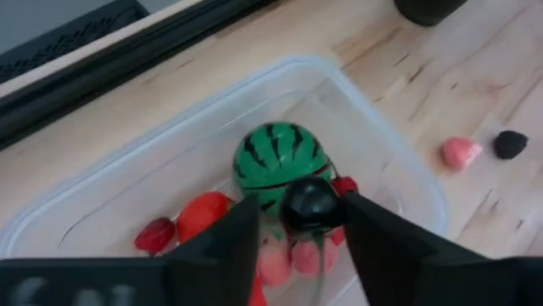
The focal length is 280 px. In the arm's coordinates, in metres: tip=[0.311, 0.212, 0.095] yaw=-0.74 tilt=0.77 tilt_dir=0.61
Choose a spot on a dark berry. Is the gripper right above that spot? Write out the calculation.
Dark berry: pixel (310, 205)
Going straight down, the gripper lands at: (299, 203)
Gap right in the image ≈ 0.001 m
Gap up in the image ≈ -0.004 m
Image right, in the arm's axes = (cos(yaw), sin(yaw)) = (cos(-0.74), sin(-0.74)) = (0.738, -0.674)
Image up, in the arm's axes = (-sin(yaw), cos(yaw)) = (0.674, 0.738)
Move = gap right * image right + gap up * image up = 0.001 * (0.738, -0.674) + (-0.004) * (0.674, 0.738) = (-0.002, -0.004) m
New position = tip + move = (0.311, 0.212) + (-0.002, -0.004) = (0.309, 0.208) m
Distance to move = sqrt((-0.002)^2 + (-0.004)^2) = 0.004 m
Lined up (within 0.02 m)? 0.004 < 0.02, so yes
